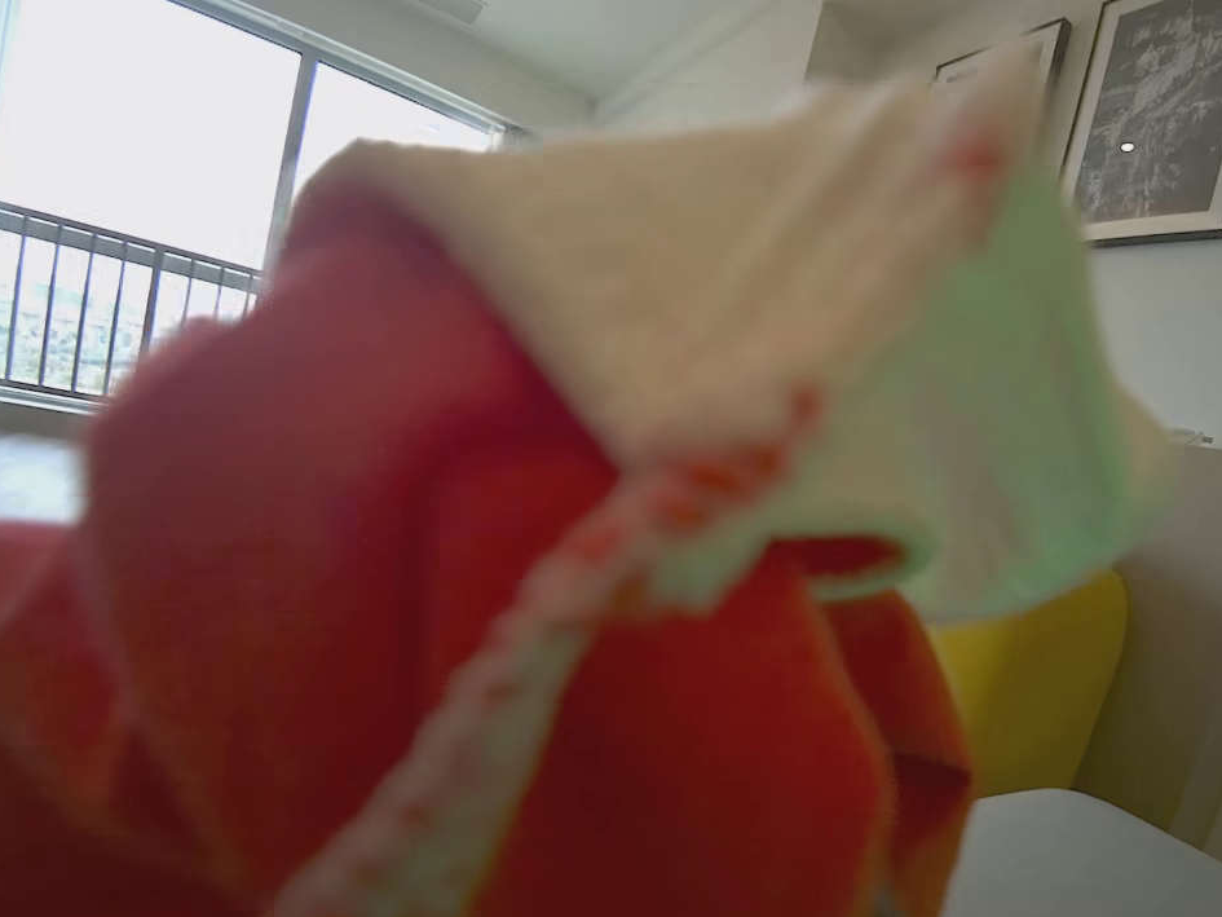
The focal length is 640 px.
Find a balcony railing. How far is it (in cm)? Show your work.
Location: (93, 289)
Edges: (87, 400), (130, 235)
Apparent span = √((130 − 87)² + (400 − 235)²) = 171 px
Physical span ≈ 71.8 cm
Depth = focal length × physical span ÷ apparent span = 640 × 71.8 ÷ 171 = 268.7 cm
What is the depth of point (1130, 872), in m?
0.650
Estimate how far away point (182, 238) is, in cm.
272.4
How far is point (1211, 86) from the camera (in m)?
1.275
